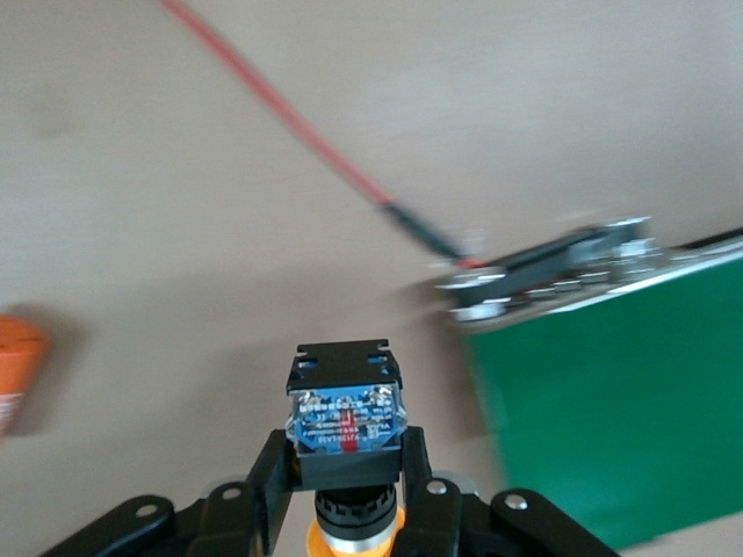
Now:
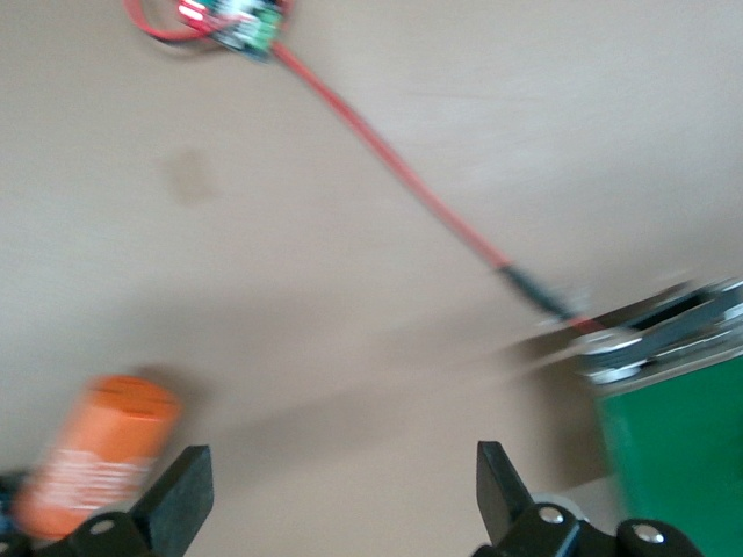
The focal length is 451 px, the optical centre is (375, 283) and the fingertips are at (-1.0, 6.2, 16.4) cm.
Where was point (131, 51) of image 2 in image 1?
out of view
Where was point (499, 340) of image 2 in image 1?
[392, 282]
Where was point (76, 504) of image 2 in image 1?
out of view
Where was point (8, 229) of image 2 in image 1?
out of view
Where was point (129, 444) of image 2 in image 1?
out of view
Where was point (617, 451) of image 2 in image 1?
[485, 393]
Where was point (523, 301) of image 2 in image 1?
[411, 241]
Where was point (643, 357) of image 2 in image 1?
[508, 295]
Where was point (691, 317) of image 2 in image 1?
[571, 253]
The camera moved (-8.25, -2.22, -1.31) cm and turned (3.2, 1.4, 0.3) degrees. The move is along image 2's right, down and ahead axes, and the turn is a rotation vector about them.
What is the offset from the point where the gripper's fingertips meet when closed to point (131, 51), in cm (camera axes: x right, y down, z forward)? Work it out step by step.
Same point in image 1: out of view, so can't triangulate
Estimated depth ≈ 25.2 cm
Right of the camera ≈ -13.8 cm
Down from the camera ≈ -13.1 cm
From the fingertips = (right, down, depth) - fingertips = (-13.8, -13.1, 25.2) - (-1.0, 6.2, 16.4) = (-12.8, -19.3, 8.8) cm
Would the fingertips close on that exact spot? no
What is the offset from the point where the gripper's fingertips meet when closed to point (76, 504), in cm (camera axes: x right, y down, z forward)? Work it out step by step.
Same point in image 1: out of view, so can't triangulate
Estimated depth ≈ 24.8 cm
Right of the camera ≈ -16.6 cm
Down from the camera ≈ 12.3 cm
From the fingertips = (right, down, depth) - fingertips = (-16.6, 12.3, 24.8) - (-1.0, 6.2, 16.4) = (-15.6, 6.1, 8.4) cm
Would the fingertips close on that exact spot? no
